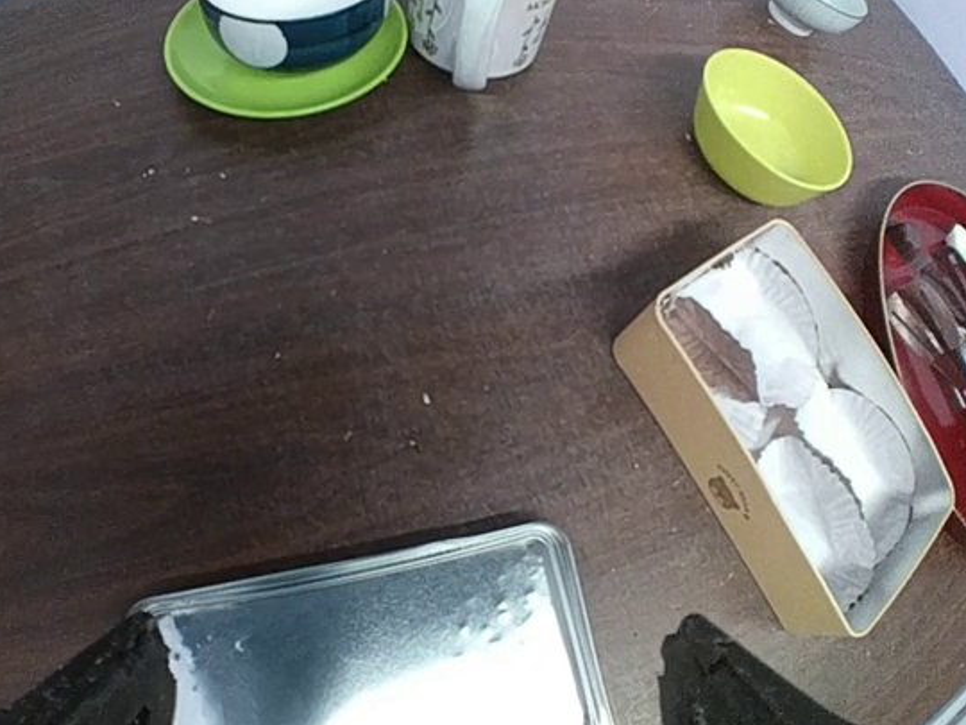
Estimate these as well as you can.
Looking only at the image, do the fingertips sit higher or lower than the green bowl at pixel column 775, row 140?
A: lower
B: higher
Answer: A
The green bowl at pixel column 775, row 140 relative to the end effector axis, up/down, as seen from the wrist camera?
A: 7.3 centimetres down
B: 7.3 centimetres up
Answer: B
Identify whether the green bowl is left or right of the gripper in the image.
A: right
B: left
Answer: A
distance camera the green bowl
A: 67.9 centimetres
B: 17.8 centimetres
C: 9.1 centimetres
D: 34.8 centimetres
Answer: D
